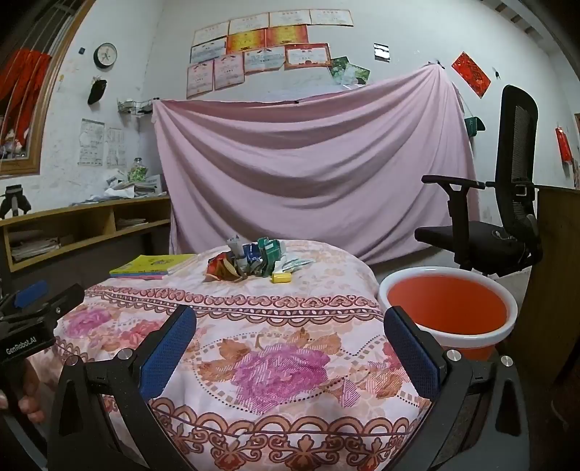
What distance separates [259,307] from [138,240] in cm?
142.7

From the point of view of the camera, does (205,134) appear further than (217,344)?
Yes

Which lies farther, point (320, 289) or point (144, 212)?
point (144, 212)

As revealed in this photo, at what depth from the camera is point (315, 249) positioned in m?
0.468

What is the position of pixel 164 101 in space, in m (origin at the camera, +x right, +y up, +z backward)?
(-0.786, 0.895, -1.052)

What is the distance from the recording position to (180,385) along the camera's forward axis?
0.141 metres

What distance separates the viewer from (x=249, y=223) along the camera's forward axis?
3.779 feet

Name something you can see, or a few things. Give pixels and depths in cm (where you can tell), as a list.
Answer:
- small yellow cylinder (282, 278): 34.1 cm
- black office chair (508, 225)
- yellow cover (154, 266): 44.6 cm
- floral-covered table (276, 326): 23.2 cm

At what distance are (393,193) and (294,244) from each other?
0.841 m

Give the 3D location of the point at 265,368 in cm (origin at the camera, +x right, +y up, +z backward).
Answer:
(-1.9, -10.7, -16.8)

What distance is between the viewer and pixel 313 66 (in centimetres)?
102.0

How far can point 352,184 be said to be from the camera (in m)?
1.104

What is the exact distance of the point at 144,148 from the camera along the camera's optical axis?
1226mm

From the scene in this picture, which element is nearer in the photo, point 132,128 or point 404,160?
point 404,160

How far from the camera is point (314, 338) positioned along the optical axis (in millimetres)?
206

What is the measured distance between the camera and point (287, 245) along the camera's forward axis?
19.37 inches

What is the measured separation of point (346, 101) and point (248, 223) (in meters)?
0.861

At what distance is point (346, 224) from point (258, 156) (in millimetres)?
581
